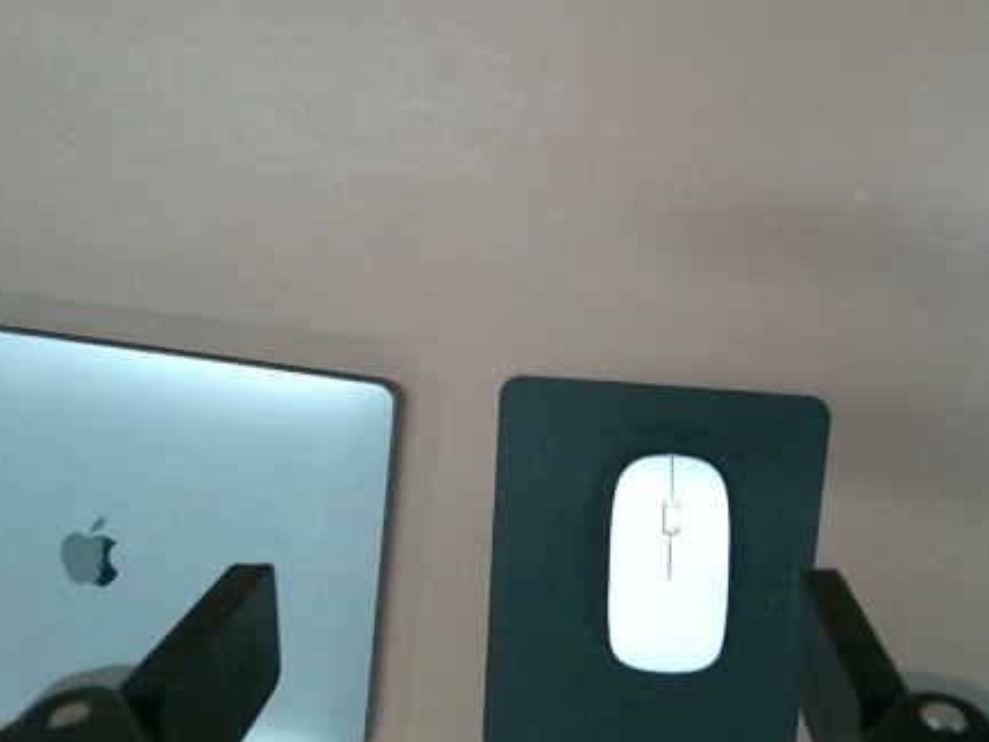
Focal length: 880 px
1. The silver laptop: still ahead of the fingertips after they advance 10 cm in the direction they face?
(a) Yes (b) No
(a) Yes
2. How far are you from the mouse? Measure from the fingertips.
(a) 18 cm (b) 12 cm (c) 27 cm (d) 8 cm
(c) 27 cm
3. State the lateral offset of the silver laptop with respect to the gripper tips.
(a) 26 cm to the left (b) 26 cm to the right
(a) 26 cm to the left
